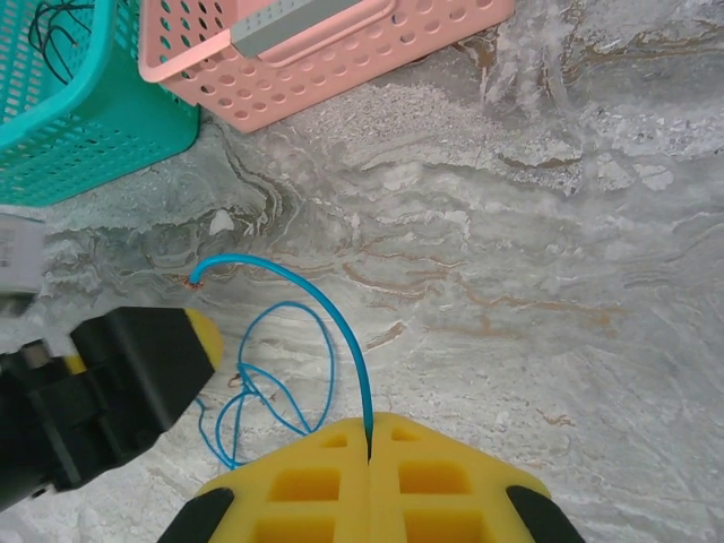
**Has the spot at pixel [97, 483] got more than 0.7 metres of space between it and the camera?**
no

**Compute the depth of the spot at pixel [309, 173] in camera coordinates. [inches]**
approximately 11 inches

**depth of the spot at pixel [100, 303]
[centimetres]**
approximately 34 centimetres

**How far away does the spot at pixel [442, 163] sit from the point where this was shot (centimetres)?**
approximately 25 centimetres

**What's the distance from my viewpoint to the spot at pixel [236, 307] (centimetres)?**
approximately 28 centimetres

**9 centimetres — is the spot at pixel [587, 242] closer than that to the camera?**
no

